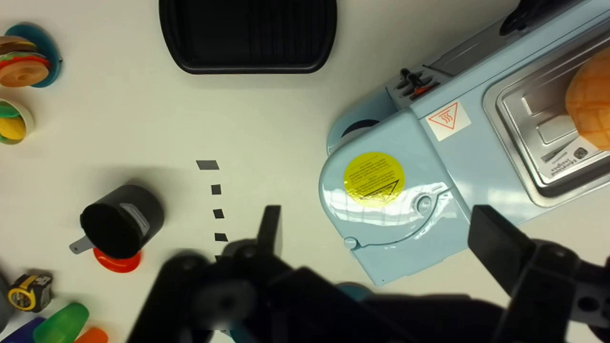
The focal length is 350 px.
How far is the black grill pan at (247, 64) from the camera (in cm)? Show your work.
Actual span ≈ 25.9 cm
Opposite edges: (164, 37), (334, 37)
Span in the image = 334 - 164 = 170 px
Depth = focal length · actual span / span in the image = 350 · 25.9 / 170 = 53.3 cm
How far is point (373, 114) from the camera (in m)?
0.55
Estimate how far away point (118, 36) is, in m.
0.56
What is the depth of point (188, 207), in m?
0.66
